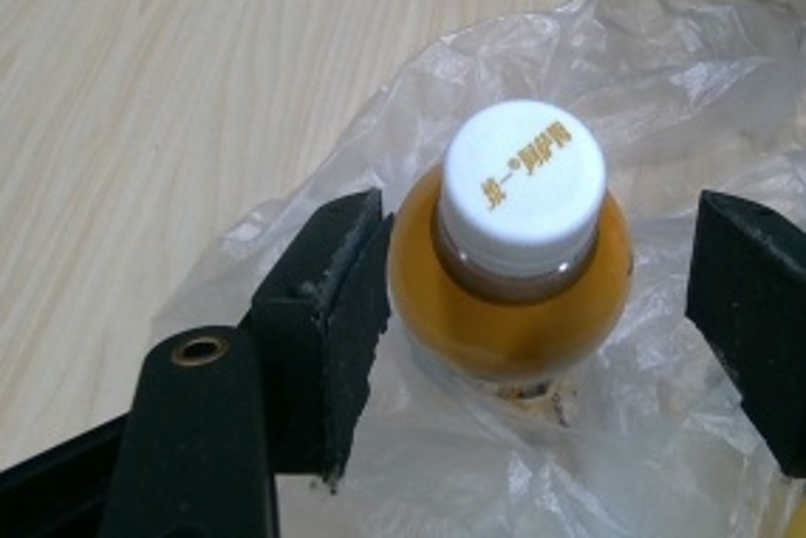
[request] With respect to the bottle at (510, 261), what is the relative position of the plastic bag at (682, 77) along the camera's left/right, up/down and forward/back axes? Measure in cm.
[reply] right by 8.5 cm, up by 6.6 cm, forward by 16.8 cm
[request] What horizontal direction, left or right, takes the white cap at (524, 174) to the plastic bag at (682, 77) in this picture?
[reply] right
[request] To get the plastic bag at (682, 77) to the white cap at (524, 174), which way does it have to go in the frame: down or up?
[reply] down
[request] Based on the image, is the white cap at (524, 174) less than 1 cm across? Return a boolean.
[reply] false
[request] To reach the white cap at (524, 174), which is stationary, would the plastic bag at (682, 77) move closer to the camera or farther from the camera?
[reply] closer
